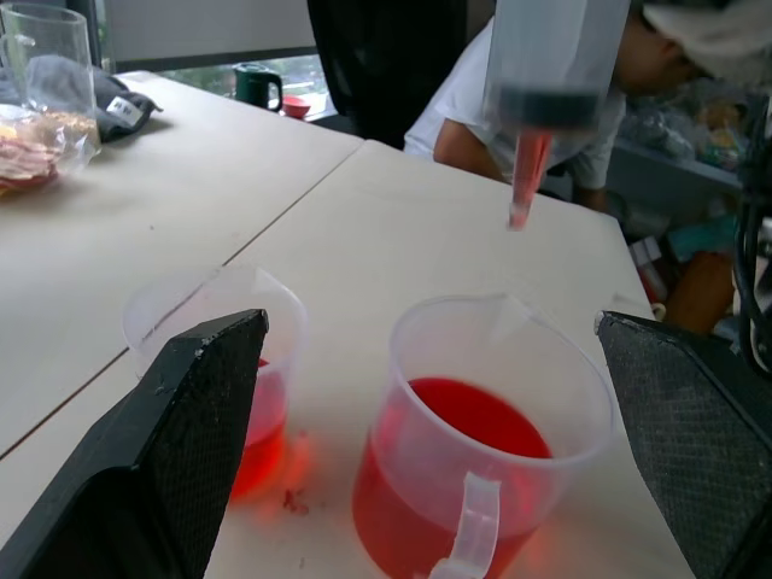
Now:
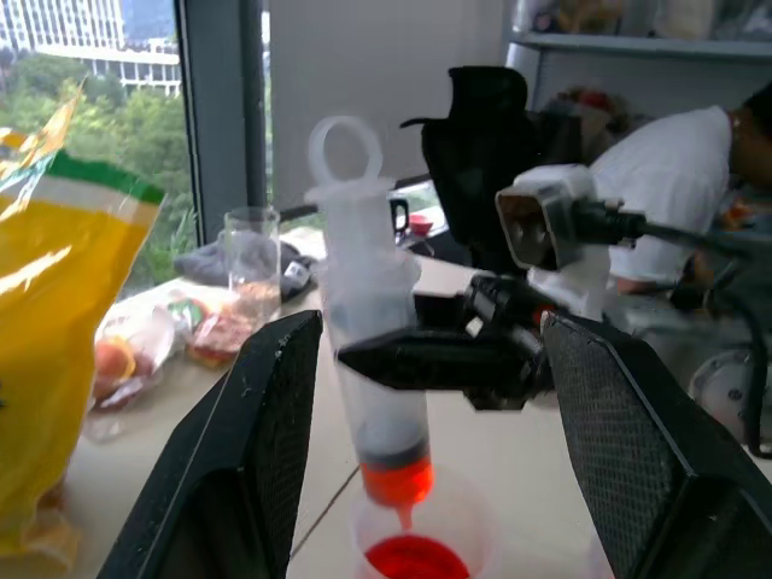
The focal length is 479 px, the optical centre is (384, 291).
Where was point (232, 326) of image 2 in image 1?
[21, 153]
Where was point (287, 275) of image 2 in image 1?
[110, 111]
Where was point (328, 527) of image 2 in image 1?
[132, 358]
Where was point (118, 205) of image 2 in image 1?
out of view
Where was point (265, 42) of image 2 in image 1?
out of view
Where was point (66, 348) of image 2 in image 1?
out of view
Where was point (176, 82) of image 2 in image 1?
out of view
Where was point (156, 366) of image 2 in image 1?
out of view
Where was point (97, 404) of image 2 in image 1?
out of view
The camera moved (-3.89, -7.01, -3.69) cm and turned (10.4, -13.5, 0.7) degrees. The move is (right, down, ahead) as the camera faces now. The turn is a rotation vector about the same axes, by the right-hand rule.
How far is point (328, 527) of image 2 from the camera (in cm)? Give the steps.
Match in image 1: (132, 358)
Lens distortion: small
With the camera's turn undone = (132, 358) rotated by (-10.4, 13.5, -0.7) degrees = (257, 442)
Parallax in y = 442 − 527 = -85 px
Pixels from centre = 442 − 291 = 151 px
Depth = (focal length × move down − pixels from centre × move ahead) / parallax = (479 × (-7.01) − 151 × (-3.69)) / (-85) = (-3357.79 − (-557.19)) / (-85) = -2800.6 / (-85) = 32.9 cm
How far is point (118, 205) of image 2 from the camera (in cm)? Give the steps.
Match in image 1: out of view, so can't triangulate
Depth by eye ≈ 32.2 cm
